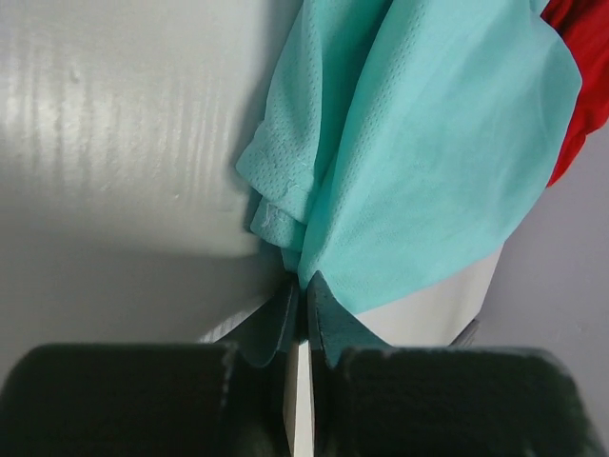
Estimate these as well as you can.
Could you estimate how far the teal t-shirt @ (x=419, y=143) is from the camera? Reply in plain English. The teal t-shirt @ (x=419, y=143) lies at roughly 6.5 in from the camera.
